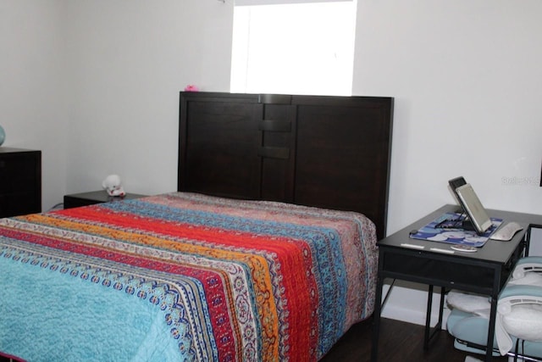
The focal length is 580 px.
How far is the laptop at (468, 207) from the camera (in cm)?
277.5
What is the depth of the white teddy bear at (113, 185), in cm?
437.1
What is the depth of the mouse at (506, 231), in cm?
271.3
